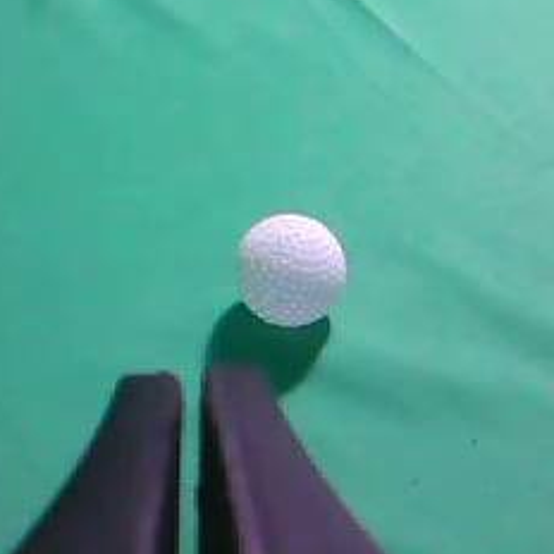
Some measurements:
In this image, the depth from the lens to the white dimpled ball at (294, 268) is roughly 41 cm.
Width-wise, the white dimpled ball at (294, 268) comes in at 4 cm.
